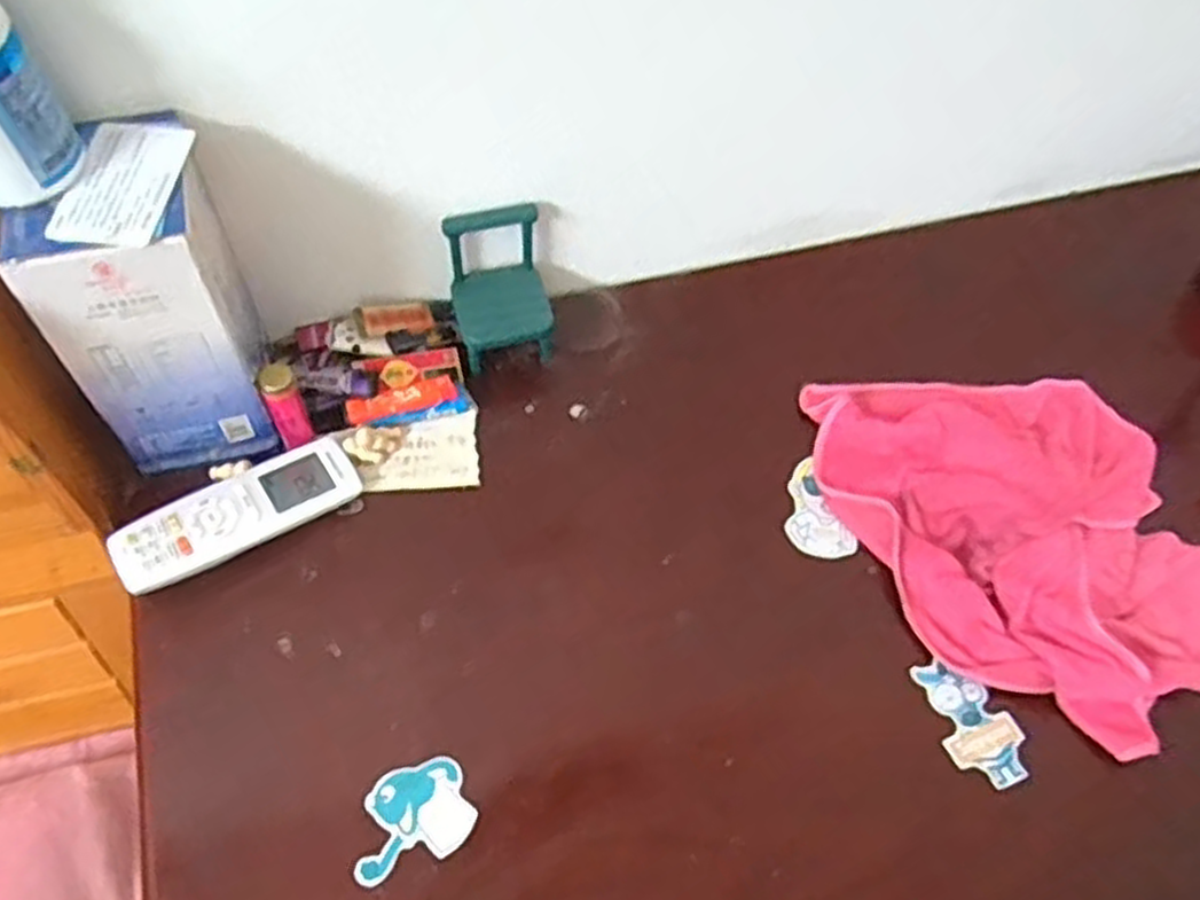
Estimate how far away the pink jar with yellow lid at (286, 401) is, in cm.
60.1
